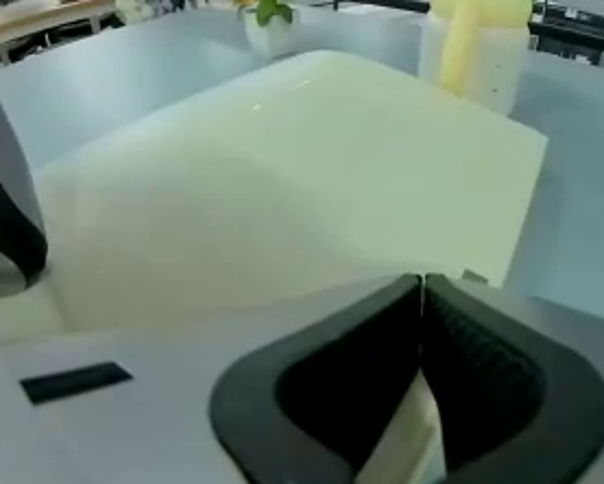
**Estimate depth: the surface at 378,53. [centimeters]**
45.2

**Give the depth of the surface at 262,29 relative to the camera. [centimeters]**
41.7

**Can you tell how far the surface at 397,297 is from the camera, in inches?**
3.9

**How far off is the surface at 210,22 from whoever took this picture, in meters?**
0.656

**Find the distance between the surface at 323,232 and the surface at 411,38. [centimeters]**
53.4

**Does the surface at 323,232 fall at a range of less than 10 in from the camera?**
Yes

